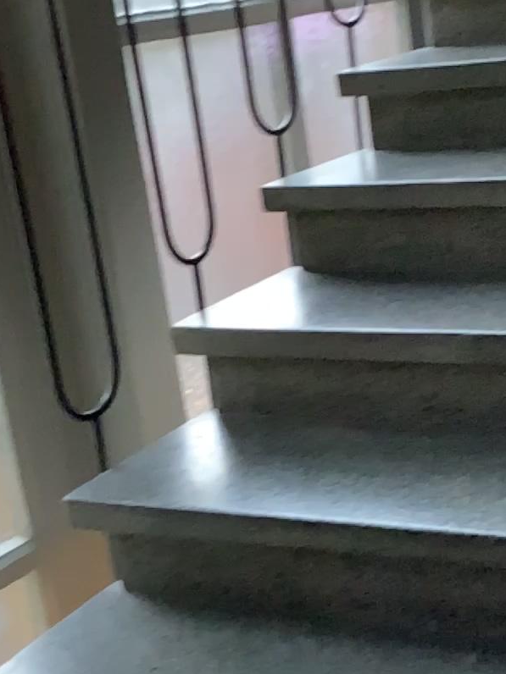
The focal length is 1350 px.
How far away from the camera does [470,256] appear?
2.20 meters

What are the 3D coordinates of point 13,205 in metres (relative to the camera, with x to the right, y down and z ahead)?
(-0.42, -0.23, 2.40)

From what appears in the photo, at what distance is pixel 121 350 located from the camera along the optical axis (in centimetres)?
246

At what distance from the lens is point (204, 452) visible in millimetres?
1987

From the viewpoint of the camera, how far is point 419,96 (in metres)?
2.45

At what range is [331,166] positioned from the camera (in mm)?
2533

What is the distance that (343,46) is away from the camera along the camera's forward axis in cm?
301

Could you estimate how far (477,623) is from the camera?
1.65 meters

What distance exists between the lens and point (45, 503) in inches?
96.4

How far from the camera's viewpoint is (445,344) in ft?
6.17
